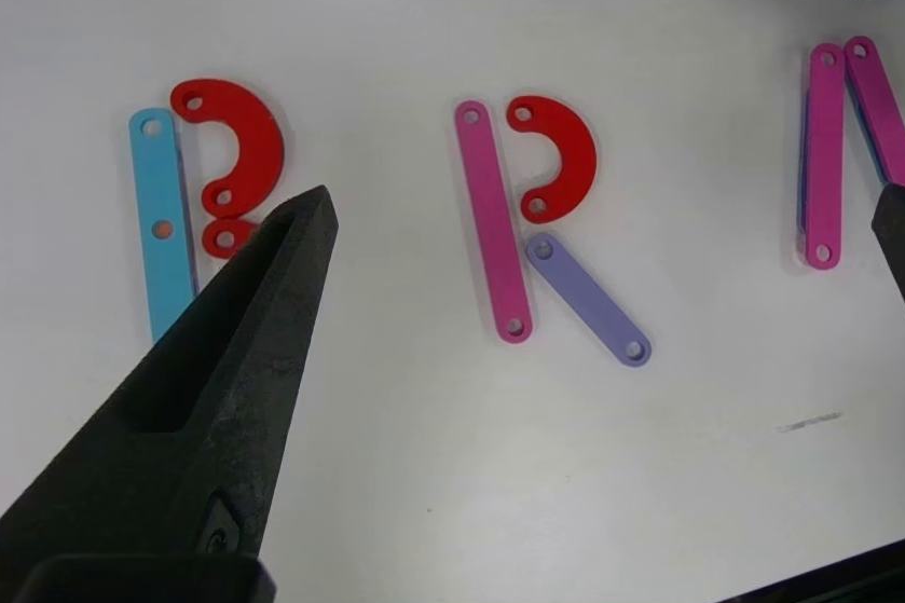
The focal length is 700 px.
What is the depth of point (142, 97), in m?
0.349
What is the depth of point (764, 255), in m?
0.387
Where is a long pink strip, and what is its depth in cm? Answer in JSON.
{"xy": [821, 190], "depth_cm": 38.6}
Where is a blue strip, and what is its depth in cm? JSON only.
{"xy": [164, 228], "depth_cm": 33.5}
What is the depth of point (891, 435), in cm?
38.3
